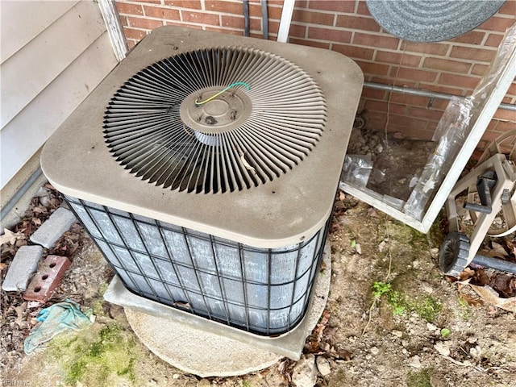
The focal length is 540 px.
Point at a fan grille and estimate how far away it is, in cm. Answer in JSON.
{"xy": [217, 125], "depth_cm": 127.7}
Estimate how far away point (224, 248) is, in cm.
123.9
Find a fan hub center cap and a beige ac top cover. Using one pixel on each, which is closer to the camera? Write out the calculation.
Fan hub center cap: at (215, 110), depth ≈ 129.8 cm
Beige ac top cover: at (215, 210), depth ≈ 115.0 cm
Comparison: 115.0 < 129.8
Closer: beige ac top cover
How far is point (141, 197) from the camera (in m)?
1.17
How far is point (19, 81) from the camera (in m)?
1.73
